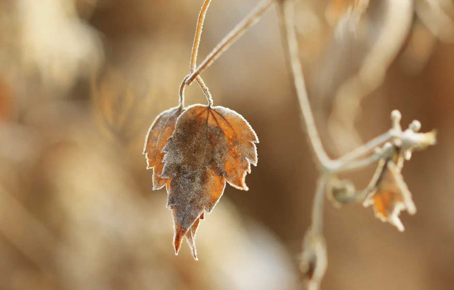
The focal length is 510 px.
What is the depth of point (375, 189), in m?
0.14
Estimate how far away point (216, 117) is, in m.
0.12
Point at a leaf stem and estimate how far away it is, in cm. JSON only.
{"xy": [319, 204], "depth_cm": 16.5}
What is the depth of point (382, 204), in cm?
14.4
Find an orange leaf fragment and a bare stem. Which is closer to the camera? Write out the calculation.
Orange leaf fragment: at (205, 164), depth ≈ 11.4 cm
Bare stem: at (360, 153), depth ≈ 15.1 cm
Depths: 11.4 < 15.1
Answer: orange leaf fragment
